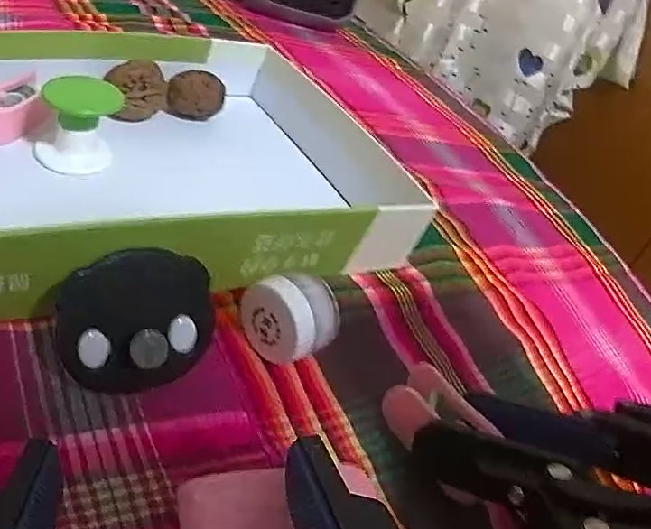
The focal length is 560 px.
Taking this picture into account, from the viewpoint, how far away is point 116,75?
0.758ft

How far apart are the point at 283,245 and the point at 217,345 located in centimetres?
4.0

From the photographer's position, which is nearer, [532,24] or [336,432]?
[336,432]

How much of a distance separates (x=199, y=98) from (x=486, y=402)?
18.6 centimetres

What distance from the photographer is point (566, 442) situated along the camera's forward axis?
166 millimetres

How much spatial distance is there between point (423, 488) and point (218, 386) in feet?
0.240

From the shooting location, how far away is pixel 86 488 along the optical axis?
0.119 meters

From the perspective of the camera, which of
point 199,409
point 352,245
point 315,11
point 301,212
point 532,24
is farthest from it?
point 532,24

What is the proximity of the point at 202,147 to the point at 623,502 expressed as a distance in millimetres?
222

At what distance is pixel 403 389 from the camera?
172 mm

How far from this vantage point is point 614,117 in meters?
0.971

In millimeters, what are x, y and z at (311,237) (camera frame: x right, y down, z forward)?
(-5, -9, 192)

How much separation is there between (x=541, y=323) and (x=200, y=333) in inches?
7.36

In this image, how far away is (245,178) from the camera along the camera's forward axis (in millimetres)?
248

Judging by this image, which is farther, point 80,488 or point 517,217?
point 517,217

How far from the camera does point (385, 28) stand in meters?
0.712

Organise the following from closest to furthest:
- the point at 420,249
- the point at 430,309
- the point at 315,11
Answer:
the point at 430,309 < the point at 420,249 < the point at 315,11

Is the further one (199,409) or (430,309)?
(430,309)

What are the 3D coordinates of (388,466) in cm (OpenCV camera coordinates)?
(2.2, 6.2, 16.7)

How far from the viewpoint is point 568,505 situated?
0.121 meters

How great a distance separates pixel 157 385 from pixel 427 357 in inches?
4.30

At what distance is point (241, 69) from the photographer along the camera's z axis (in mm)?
299

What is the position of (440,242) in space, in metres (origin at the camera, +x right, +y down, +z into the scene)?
(0.059, -0.012, 0.278)
